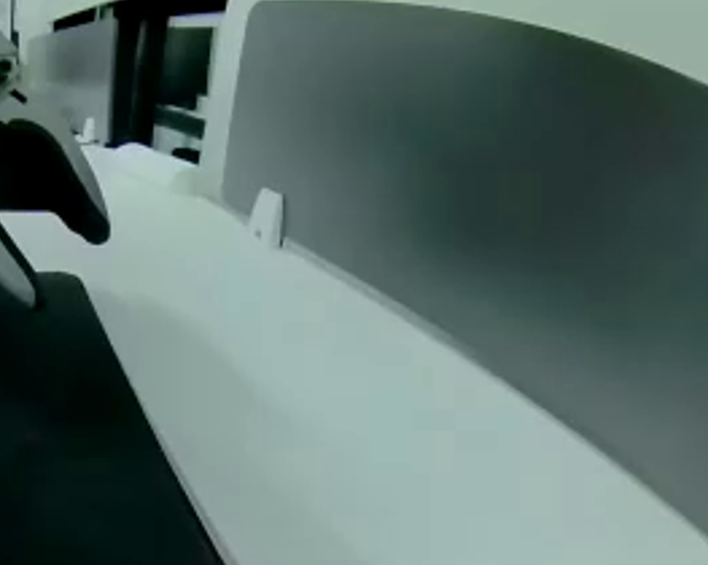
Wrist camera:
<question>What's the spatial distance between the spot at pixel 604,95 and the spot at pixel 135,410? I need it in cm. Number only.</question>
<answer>34.2</answer>
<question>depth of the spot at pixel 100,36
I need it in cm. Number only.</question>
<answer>68.2</answer>
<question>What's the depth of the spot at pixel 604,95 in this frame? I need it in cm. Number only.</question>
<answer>25.2</answer>
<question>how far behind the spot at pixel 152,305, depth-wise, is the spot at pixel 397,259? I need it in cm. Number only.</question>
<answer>9.1</answer>
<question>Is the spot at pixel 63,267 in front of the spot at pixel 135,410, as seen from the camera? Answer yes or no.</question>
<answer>no</answer>
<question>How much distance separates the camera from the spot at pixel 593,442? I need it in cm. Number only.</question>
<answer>28.2</answer>
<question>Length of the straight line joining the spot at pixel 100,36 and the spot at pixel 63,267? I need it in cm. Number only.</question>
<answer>65.7</answer>
